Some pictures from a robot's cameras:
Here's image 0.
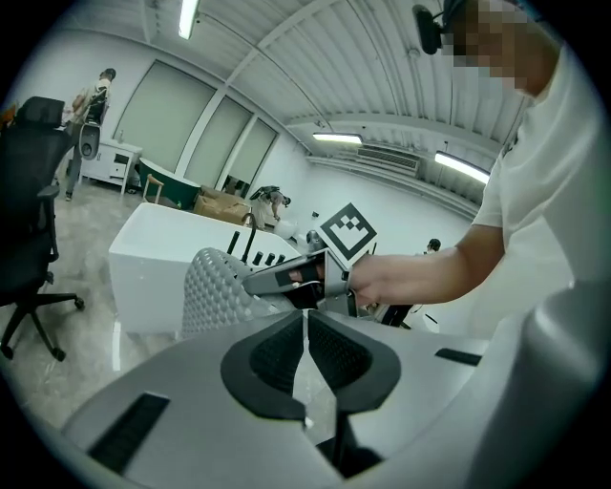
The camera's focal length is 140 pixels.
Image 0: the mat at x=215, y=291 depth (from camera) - 0.2 m
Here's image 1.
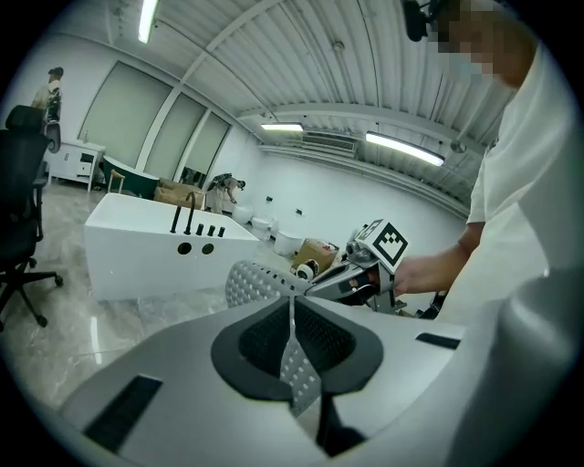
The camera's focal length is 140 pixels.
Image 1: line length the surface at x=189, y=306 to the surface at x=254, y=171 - 4.4 m
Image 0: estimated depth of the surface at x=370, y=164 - 2.7 m
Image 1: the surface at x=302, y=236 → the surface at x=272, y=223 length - 0.9 m
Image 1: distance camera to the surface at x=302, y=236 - 3.5 m
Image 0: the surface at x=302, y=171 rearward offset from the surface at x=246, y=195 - 0.7 m
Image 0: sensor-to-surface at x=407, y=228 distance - 2.6 m
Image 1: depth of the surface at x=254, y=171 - 4.4 m
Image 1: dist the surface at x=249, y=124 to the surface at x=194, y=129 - 1.5 m
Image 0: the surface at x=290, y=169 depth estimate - 4.0 m
